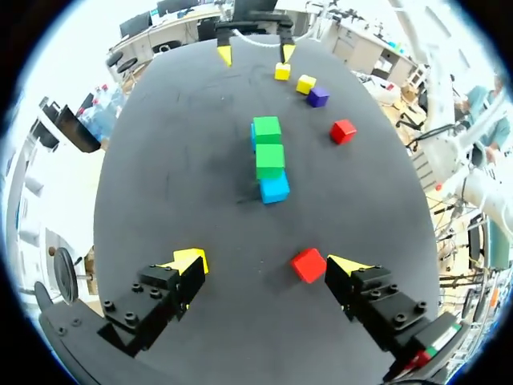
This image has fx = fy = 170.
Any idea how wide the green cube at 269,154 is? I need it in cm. approximately 3.0 cm
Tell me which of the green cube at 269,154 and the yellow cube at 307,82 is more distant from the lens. the yellow cube
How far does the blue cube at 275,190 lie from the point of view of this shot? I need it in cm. approximately 19.8 cm
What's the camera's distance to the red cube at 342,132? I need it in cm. approximately 24.3 cm
